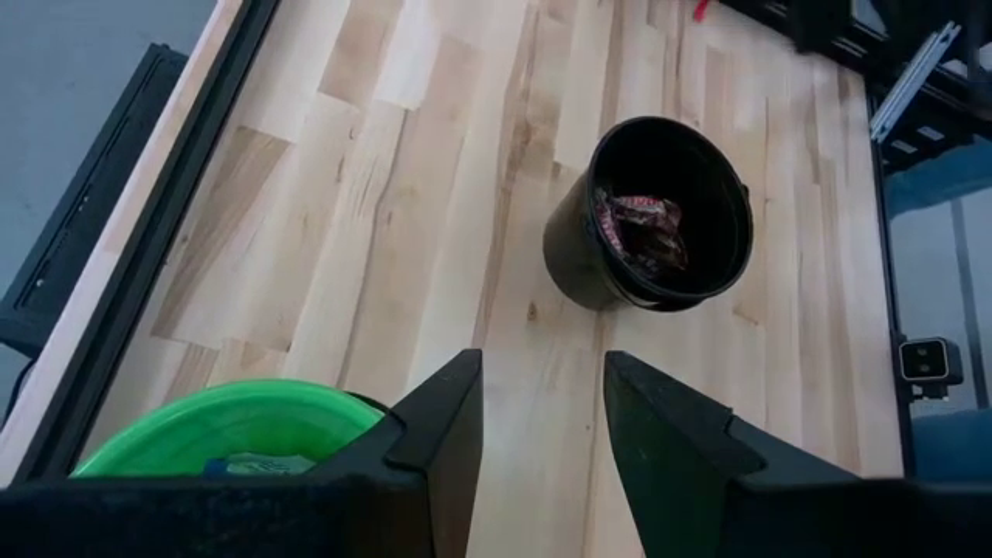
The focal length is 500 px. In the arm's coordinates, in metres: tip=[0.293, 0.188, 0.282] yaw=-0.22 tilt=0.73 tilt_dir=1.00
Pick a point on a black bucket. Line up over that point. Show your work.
Black bucket: pixel (656, 161)
Going straight down, the gripper lands at: (402, 428)
Gap right in the image ≈ 0.194 m
Gap up in the image ≈ 0.218 m
Image right, in the arm's axes = (cos(yaw), sin(yaw)) = (cos(-0.22), sin(-0.22)) = (0.976, -0.218)
Image up, in the arm's axes = (-sin(yaw), cos(yaw)) = (0.218, 0.976)
Move = gap right × image right + gap up × image up = 0.194 × (0.976, -0.218) + 0.218 × (0.218, 0.976) = (0.237, 0.170) m
Goal = tip + move = (0.293, 0.188) + (0.237, 0.170) = (0.530, 0.358) m
Length of the move = √(0.237² + 0.170²) = 0.292 m
Lined up before moving (within 0.02 m)? 0.292 ≥ 0.02, so no
